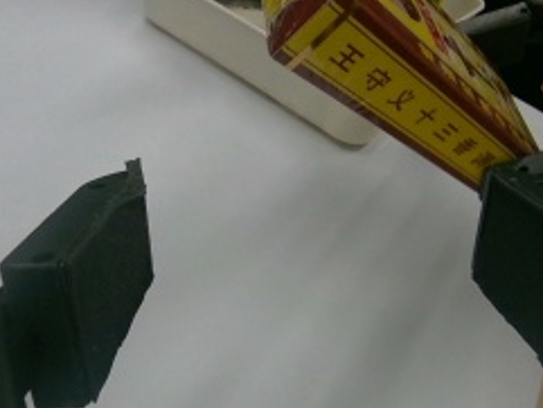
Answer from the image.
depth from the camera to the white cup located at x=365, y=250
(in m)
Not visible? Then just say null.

null

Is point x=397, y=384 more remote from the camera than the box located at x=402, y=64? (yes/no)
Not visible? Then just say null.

yes

